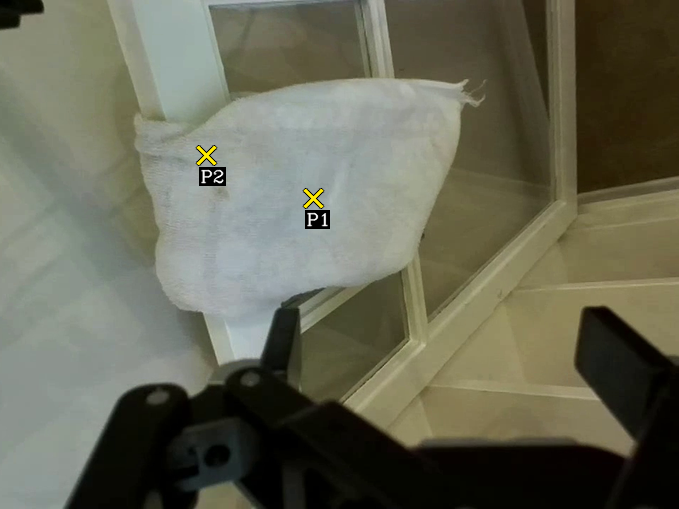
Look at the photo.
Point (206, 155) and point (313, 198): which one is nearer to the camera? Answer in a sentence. Comparing how far point (206, 155) and point (313, 198) are from the camera, the nearer is point (206, 155).
